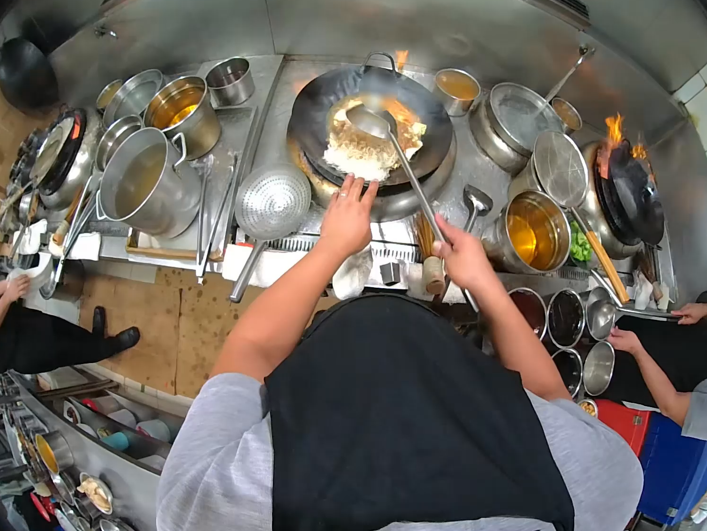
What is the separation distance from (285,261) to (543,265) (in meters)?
0.79

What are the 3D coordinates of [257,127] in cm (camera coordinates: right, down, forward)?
(-33.3, -46.3, 87.3)

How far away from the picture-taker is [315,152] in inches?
28.87

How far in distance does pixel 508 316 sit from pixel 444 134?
55.5 cm

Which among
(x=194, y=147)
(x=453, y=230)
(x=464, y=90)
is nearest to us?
(x=453, y=230)

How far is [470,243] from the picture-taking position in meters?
0.47

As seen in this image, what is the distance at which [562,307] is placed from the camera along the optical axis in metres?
0.69

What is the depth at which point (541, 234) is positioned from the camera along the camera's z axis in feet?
2.63

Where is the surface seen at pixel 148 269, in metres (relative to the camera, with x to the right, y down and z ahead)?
(-1.256, 0.031, 1.463)

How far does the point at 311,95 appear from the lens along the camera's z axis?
2.443 ft

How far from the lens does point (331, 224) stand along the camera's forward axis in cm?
56.1

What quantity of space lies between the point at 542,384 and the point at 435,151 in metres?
0.64

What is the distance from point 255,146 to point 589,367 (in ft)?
4.64

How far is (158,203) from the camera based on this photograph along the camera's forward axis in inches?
24.55

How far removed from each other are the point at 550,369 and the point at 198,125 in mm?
1040

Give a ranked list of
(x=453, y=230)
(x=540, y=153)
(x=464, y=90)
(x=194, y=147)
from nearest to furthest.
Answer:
(x=453, y=230), (x=540, y=153), (x=194, y=147), (x=464, y=90)

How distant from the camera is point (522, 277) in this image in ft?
2.69

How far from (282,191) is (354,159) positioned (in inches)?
10.27

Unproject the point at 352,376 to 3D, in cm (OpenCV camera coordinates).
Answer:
(-0.2, 10.6, 26.6)

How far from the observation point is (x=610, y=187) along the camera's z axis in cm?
80.1

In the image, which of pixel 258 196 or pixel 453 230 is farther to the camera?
pixel 258 196

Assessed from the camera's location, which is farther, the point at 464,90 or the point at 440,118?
the point at 464,90

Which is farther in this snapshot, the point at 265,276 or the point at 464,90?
the point at 464,90
